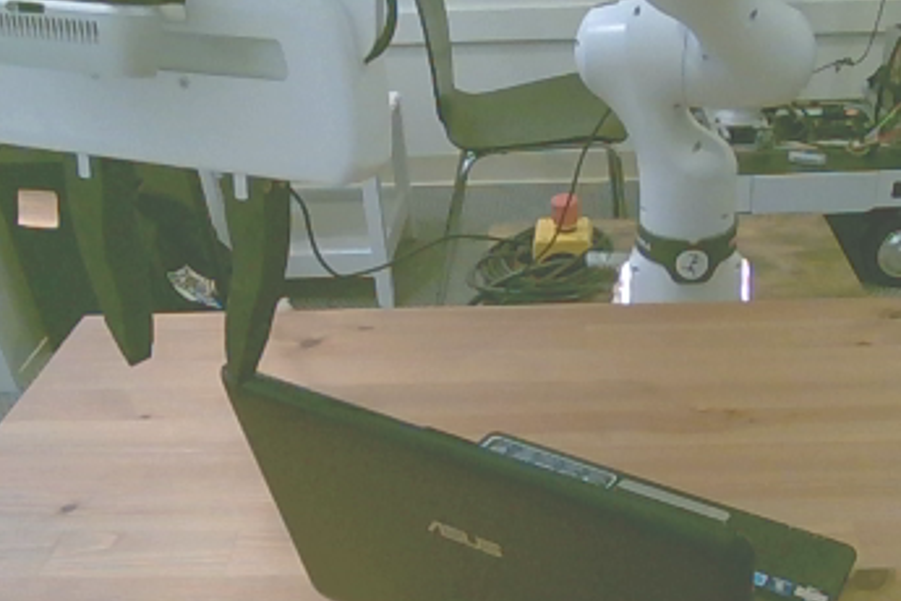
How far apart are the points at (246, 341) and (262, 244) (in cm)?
4.5
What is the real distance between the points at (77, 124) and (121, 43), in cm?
4.3
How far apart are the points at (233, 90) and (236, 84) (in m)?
0.002
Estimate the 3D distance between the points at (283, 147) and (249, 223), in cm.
4.2
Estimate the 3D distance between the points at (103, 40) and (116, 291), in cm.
11.2
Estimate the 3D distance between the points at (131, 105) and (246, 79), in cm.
5.9
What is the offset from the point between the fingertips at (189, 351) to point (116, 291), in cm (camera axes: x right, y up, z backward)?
-3.1, 2.7, 0.8
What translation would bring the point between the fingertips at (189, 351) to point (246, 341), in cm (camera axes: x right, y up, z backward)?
3.5, 0.4, 2.8
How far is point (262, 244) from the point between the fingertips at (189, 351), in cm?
7.8
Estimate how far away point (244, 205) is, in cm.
42.6
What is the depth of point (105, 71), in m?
0.420
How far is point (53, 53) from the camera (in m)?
0.426
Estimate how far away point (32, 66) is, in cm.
43.2
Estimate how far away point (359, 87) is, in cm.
39.1
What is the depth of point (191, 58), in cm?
40.6
